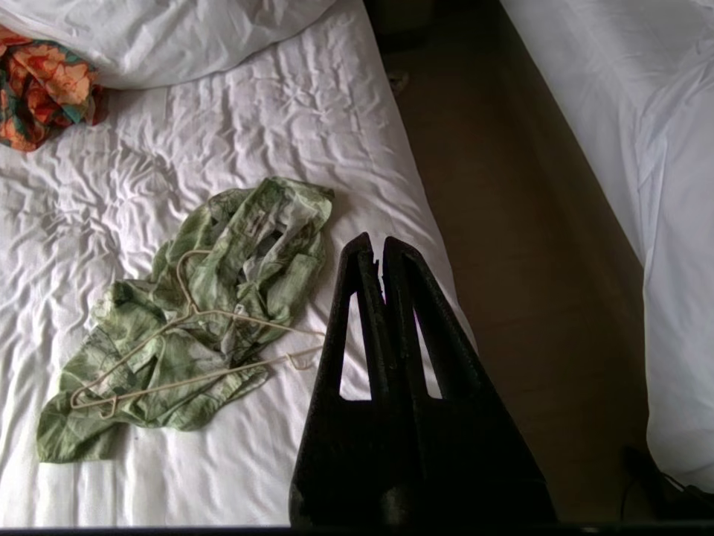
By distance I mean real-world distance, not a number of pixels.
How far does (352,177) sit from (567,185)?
99.3 cm

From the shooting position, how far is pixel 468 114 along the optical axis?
1.904 m

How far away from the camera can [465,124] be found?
1878 millimetres

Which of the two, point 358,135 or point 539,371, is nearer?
point 358,135

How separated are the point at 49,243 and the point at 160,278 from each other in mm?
276

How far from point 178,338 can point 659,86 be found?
112.0 cm

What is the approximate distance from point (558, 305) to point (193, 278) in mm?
1132

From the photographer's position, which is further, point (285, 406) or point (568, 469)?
point (568, 469)

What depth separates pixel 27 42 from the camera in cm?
97.4

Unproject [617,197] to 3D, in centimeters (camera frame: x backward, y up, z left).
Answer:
(-121.4, 17.7, -65.6)

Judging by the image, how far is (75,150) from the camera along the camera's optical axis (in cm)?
98.4

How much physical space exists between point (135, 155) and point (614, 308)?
138.3 cm

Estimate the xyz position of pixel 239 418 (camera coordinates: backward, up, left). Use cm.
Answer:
(-73.7, -23.5, 18.5)

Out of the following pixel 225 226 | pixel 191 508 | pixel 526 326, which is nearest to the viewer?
pixel 191 508

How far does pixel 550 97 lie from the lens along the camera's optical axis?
5.359ft

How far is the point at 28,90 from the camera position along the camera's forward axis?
937 millimetres

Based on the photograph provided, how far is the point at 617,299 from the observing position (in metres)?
1.479

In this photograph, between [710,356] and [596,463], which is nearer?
[710,356]

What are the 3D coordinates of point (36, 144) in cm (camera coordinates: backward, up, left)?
(-97.5, 26.0, 67.5)

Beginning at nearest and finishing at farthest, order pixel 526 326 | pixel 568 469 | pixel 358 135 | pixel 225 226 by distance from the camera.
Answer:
pixel 225 226 → pixel 358 135 → pixel 568 469 → pixel 526 326

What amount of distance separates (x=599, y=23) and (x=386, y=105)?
2.030ft

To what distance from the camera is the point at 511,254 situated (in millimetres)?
1587

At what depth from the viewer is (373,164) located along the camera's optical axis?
0.960 meters
